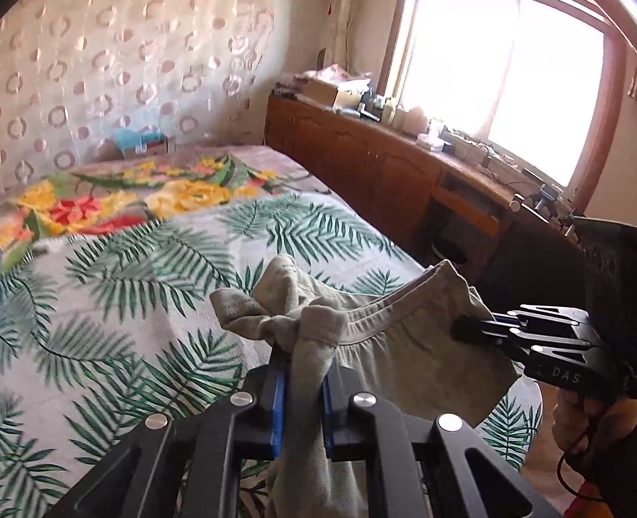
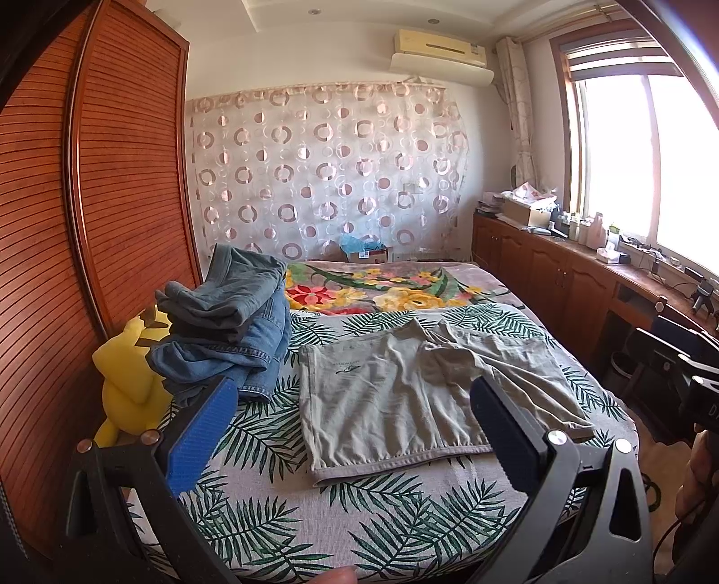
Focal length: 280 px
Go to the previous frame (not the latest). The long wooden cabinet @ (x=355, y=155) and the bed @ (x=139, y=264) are 1.43 metres apart.
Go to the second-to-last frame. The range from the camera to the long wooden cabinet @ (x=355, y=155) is 1.49 metres.
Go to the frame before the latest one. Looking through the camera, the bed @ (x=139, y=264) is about 0.25 metres away.
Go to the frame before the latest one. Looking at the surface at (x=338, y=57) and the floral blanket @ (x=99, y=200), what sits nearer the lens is the floral blanket @ (x=99, y=200).
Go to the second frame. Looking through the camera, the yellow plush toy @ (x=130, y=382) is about 0.42 metres away.
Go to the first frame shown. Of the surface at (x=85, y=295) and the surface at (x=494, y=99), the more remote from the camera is the surface at (x=494, y=99).
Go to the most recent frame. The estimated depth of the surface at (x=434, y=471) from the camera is 0.24 metres.
